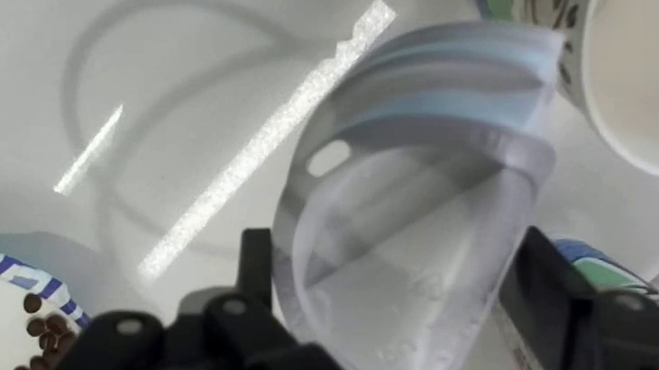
[request] Estimate the distance between the camera and point <261, 343>. Use cm. Just the number.
[reply] 10.9
[request] Of point <120, 288> and point <618, 132>, which sits deeper in the scene?
[reply] point <120, 288>
[request] Which object lies further away from the lens, point <453, 310> or point <238, 136>?
[reply] point <238, 136>
[request] How far off is point <553, 252> from whoever took this picture? Use cm. Just the number.
[reply] 15.2
[request] depth from camera for point <529, 51>
Use cm. Just the number.
[reply] 16.3
[request] how far point <120, 288> from point <453, 310>
Use cm. Just the number.
[reply] 17.9
[request] Please estimate how far point <618, 132> lies from point <238, 136>. Use cm. Just the number.
[reply] 15.3
[request] Estimate the true distance between point <553, 252> and point <261, 343>. Use cm. Just the number.
[reply] 7.5
